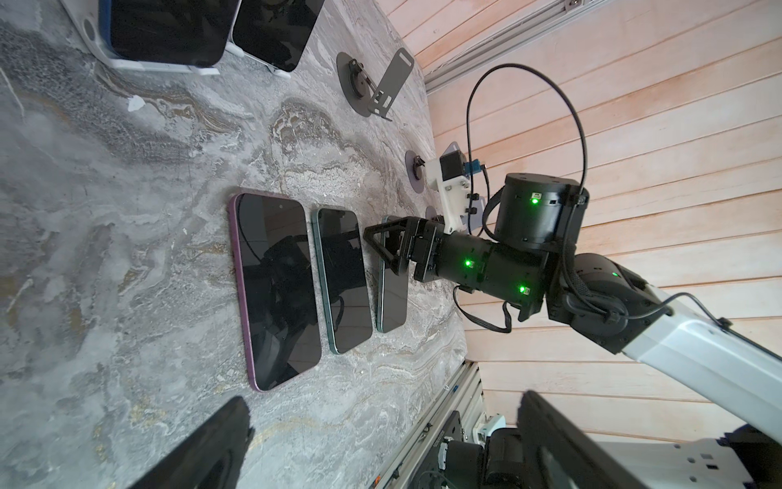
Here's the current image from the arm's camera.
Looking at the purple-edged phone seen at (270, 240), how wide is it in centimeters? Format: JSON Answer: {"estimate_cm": 6.8}
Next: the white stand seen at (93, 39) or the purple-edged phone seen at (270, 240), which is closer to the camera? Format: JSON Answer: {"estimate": "white stand"}
